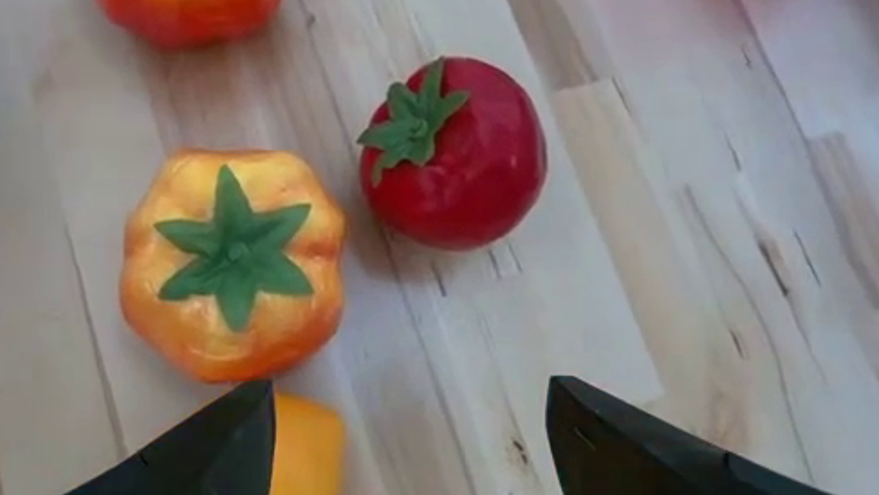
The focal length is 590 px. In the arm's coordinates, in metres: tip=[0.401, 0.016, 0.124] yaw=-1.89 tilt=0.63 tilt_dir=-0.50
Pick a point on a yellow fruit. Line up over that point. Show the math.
Yellow fruit: pixel (311, 430)
Spot straight below the gripper: (345, 440)
Gap right in the picture ≈ -0.015 m
Gap up in the picture ≈ 0.001 m
Picture right, in the arm's axes = (cos(yaw), sin(yaw)) = (cos(-1.89), sin(-1.89)) = (-0.314, -0.949)
Picture up, in the arm's axes = (-sin(yaw), cos(yaw)) = (0.949, -0.314)
Move = gap right × picture right + gap up × picture up = -0.015 × (-0.314, -0.949) + 0.001 × (0.949, -0.314) = (0.006, 0.014) m
New position = tip + move = (0.401, 0.016) + (0.006, 0.014) = (0.407, 0.030) m
Distance to move = √(0.006² + 0.014²) = 0.015 m
Lined up before the move (within 0.02 m)? 0.015 < 0.02, so yes
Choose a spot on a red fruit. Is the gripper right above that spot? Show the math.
Red fruit: pixel (452, 165)
Spot straight below the gripper: (345, 440)
Gap right in the picture ≈ 0.029 m
Gap up in the picture ≈ 0.088 m
Picture right, in the arm's axes = (cos(yaw), sin(yaw)) = (cos(-1.89), sin(-1.89)) = (-0.314, -0.949)
Picture up, in the arm's axes = (-sin(yaw), cos(yaw)) = (0.949, -0.314)
Move = gap right × picture right + gap up × picture up = 0.029 × (-0.314, -0.949) + 0.088 × (0.949, -0.314) = (0.074, -0.055) m
New position = tip + move = (0.401, 0.016) + (0.074, -0.055) = (0.475, -0.039) m
Distance to move = √(0.074² + (-0.055)²) = 0.092 m
Lined up (within 0.02 m)? 0.092 ≥ 0.02, so no
